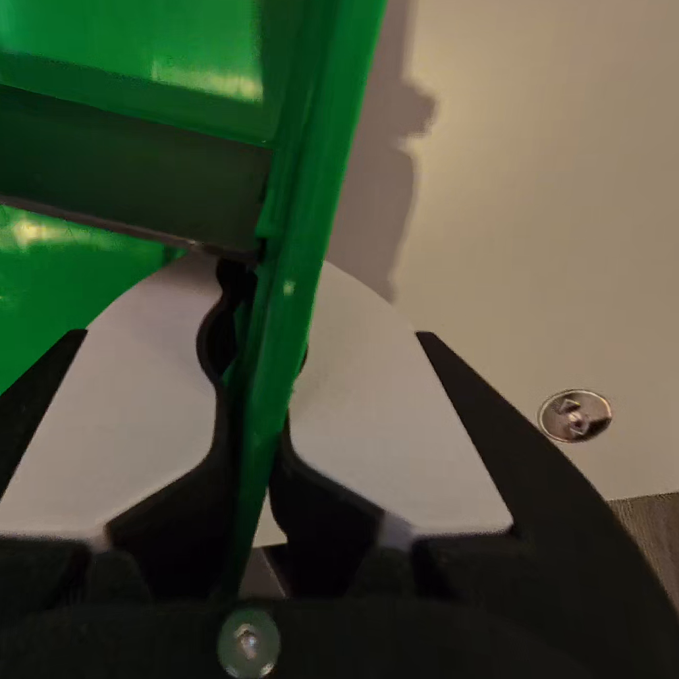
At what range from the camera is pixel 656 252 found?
26.3cm

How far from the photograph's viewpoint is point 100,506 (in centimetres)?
6.5

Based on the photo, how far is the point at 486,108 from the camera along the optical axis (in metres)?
0.229

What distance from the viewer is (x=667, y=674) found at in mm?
62

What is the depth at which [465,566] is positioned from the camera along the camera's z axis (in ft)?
0.221

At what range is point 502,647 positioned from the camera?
57mm
